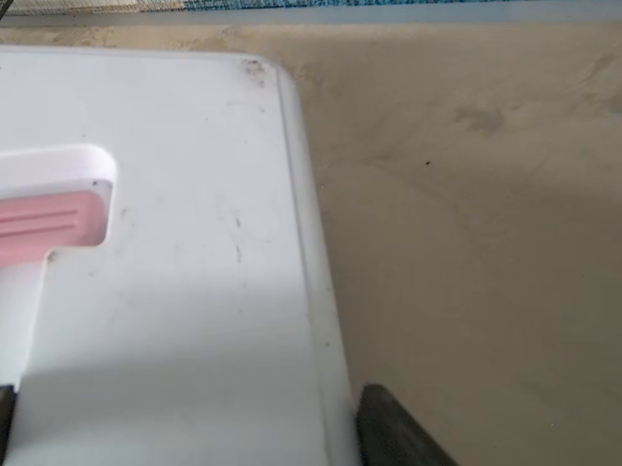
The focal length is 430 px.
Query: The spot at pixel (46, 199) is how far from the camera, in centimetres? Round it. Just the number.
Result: 11
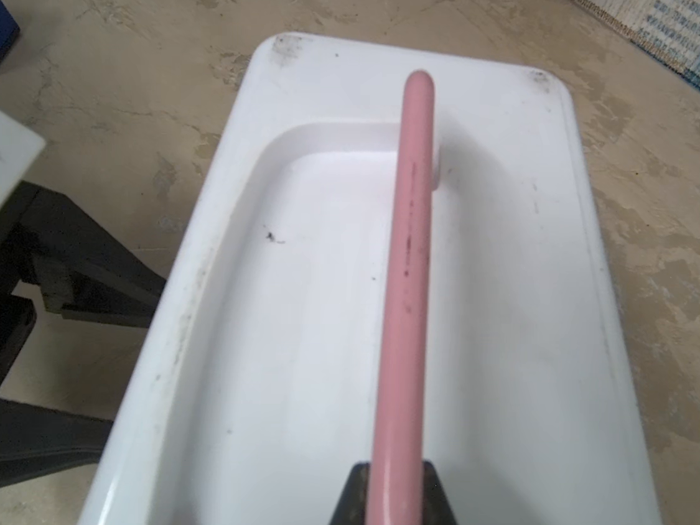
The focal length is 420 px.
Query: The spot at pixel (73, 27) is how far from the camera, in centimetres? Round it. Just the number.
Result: 39
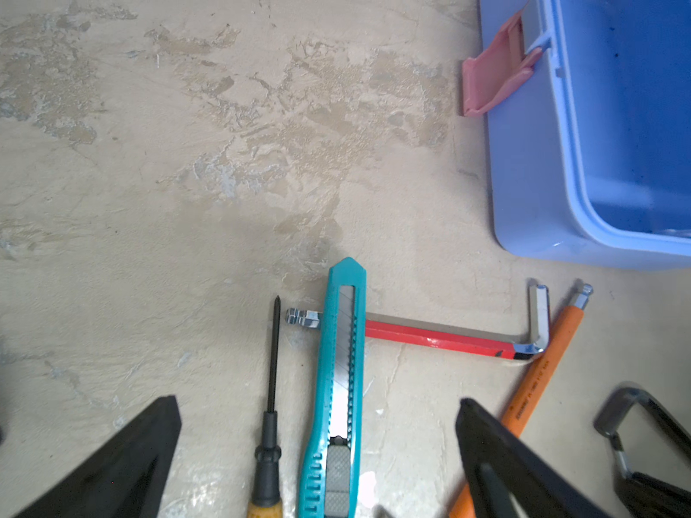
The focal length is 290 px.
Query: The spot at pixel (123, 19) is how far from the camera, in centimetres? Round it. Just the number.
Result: 21
